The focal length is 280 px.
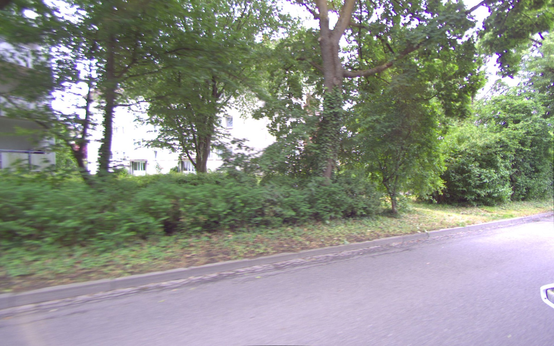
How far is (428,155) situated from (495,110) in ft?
24.3

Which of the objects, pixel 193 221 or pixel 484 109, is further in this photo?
pixel 484 109

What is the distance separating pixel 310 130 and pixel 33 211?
5.80 m

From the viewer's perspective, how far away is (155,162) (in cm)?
3010

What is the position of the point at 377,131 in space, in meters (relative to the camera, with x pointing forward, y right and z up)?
(7.99, 2.76, 1.18)

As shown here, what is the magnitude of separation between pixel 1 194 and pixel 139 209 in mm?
1896

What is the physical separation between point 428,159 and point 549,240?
12.0 feet

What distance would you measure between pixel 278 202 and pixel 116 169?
349 centimetres

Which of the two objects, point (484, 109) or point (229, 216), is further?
point (484, 109)

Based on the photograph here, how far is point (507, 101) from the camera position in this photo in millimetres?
13466

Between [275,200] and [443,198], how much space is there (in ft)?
32.7

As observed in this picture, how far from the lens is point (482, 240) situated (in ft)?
22.8

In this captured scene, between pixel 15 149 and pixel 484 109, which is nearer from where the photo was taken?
pixel 484 109

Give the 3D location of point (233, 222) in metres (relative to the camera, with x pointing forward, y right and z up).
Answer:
(5.85, -0.94, -0.95)

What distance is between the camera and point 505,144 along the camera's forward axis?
12.7 m

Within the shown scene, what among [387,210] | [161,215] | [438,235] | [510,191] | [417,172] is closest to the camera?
[161,215]

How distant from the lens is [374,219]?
7.98m

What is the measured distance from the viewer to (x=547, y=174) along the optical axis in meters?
17.5

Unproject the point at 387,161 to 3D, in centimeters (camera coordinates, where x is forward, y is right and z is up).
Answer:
(922, 350, 43)

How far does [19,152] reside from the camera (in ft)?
50.8

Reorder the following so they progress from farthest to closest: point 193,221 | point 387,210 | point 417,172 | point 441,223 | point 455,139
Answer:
1. point 455,139
2. point 417,172
3. point 387,210
4. point 441,223
5. point 193,221

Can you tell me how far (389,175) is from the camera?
9065 millimetres

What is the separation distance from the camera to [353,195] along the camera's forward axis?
7.90m
